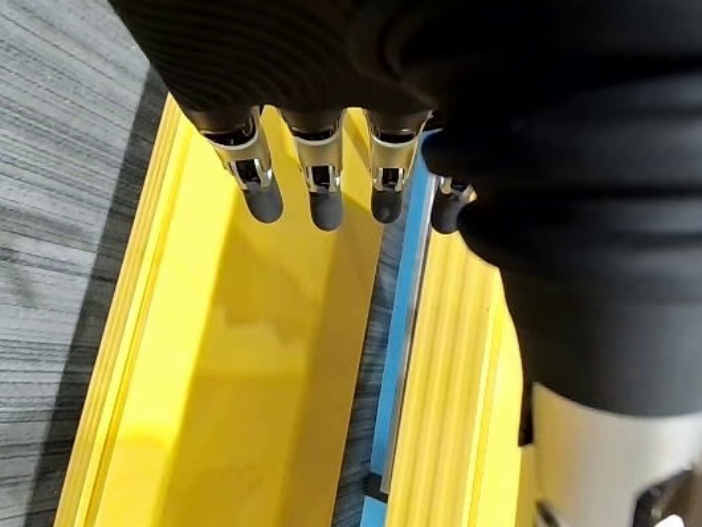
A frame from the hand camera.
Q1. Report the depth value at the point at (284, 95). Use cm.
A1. approx. 9.2 cm

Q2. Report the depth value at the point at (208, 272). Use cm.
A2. approx. 36.5 cm

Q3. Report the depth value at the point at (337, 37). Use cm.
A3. approx. 7.2 cm

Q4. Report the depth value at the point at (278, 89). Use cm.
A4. approx. 8.9 cm

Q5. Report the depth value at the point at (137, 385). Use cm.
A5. approx. 31.6 cm

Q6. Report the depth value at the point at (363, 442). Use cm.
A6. approx. 68.2 cm

